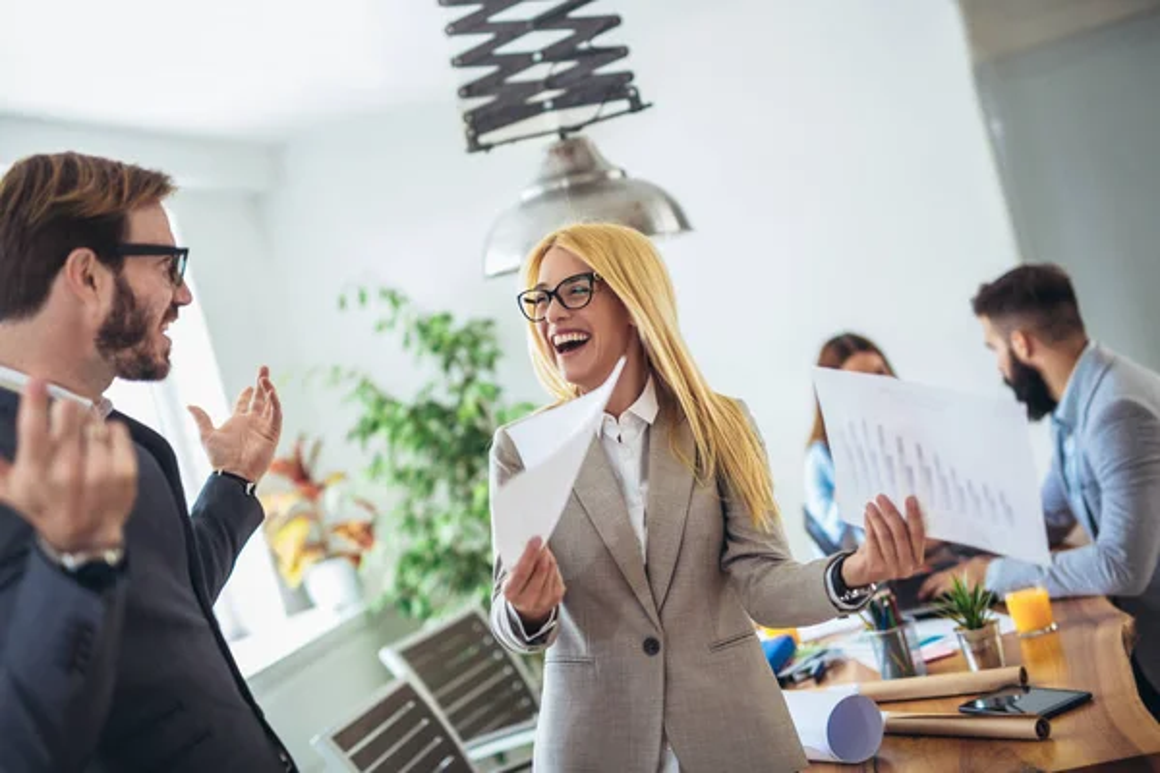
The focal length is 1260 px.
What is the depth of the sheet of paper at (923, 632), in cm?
260.9
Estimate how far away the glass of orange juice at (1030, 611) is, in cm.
247.3
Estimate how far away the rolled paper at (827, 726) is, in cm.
185.1
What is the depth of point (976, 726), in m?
1.86
